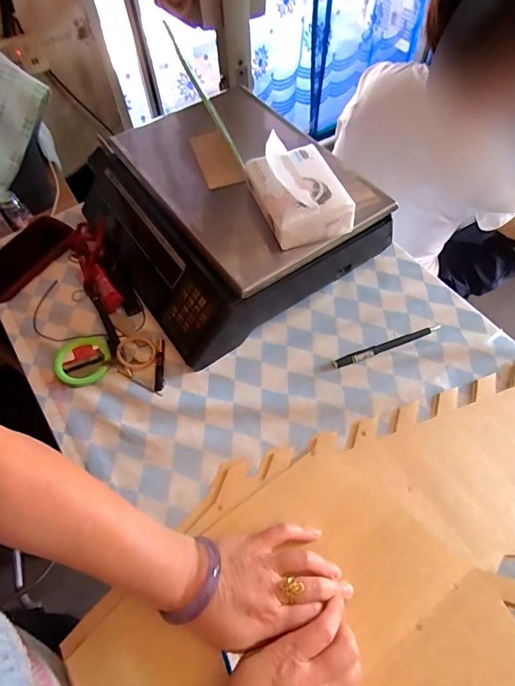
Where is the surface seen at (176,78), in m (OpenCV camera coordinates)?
(-0.319, -1.037, 1.613)

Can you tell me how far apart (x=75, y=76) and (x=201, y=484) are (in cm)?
124.4

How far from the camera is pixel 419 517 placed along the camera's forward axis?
418mm

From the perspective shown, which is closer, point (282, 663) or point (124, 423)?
point (282, 663)

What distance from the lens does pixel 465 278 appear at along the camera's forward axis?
1.053m

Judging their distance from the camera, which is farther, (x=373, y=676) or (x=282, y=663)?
(x=373, y=676)

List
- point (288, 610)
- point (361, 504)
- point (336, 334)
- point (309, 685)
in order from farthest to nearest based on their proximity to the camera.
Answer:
point (336, 334) > point (361, 504) > point (288, 610) > point (309, 685)

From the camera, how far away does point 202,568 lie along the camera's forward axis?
0.363 metres

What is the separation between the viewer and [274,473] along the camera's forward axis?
17.61 inches

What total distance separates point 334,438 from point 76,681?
328 millimetres

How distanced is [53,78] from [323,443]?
1.254 meters

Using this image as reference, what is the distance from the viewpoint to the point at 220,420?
0.479 meters

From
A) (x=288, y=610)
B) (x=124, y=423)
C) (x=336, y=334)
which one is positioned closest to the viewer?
(x=288, y=610)

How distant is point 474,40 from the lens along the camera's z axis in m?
0.762

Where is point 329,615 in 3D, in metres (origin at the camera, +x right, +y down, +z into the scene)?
(0.060, 0.227, 0.344)

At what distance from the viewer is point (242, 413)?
483 millimetres

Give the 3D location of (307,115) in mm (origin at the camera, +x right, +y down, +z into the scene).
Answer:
(245, -1121, 2039)

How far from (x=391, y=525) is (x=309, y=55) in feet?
6.858

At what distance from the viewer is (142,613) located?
0.382 m

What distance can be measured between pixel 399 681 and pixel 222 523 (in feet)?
0.655

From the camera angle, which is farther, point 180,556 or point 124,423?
point 124,423

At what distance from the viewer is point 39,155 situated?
0.910 meters

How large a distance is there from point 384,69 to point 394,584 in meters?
0.872
